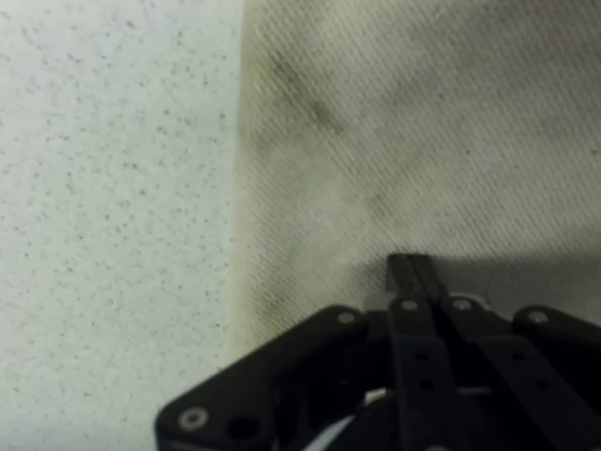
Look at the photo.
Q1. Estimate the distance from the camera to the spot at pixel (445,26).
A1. Approximately 5.2in.

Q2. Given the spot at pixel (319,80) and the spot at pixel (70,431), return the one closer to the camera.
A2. The spot at pixel (319,80) is closer.

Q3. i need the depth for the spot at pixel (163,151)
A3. Estimated at 6.7in.

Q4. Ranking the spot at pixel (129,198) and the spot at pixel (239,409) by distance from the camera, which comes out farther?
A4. The spot at pixel (129,198) is the farther one.

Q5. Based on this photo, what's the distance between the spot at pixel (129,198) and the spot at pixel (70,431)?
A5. Looks like 6.5in.

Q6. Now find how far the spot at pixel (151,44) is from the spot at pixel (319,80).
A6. Looks like 2.2in.

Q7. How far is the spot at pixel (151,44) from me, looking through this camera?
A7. The spot at pixel (151,44) sits about 6.0in away.

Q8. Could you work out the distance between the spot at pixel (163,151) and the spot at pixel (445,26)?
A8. roughly 4.1in

